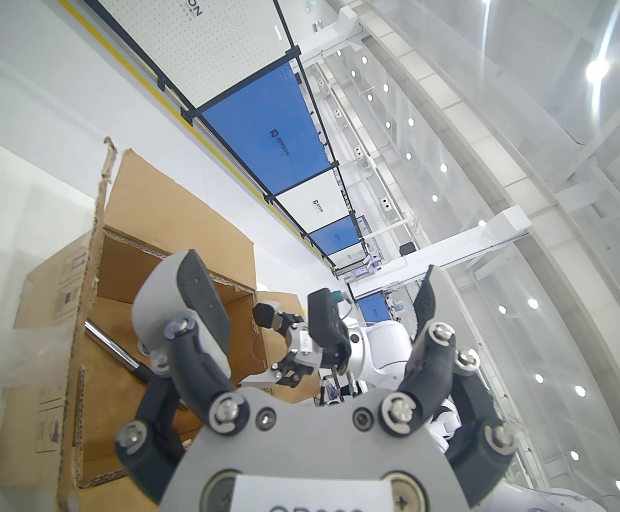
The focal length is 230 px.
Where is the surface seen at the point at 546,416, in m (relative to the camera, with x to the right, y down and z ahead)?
(6.071, 4.225, 5.426)

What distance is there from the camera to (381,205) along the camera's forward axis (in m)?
7.23

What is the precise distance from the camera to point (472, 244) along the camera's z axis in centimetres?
519.7

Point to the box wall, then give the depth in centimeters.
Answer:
(63,291), 21.6 centimeters

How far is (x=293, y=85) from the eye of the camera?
210.3cm

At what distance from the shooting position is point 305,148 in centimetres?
278.1

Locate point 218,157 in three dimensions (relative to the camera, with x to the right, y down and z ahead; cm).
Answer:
(-102.0, -103.7, 237.9)

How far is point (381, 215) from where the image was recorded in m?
7.21

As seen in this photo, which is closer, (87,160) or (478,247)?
(87,160)

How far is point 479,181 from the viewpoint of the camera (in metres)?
5.37

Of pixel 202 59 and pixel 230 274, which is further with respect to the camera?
pixel 202 59

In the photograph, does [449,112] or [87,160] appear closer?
[87,160]

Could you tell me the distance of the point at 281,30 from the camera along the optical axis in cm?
169.9

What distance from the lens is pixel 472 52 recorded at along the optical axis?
4437mm

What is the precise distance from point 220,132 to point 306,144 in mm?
972

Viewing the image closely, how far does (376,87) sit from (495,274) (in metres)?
6.47

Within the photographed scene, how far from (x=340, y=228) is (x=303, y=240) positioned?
0.77 m

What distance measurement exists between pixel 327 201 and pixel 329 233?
92.7 cm
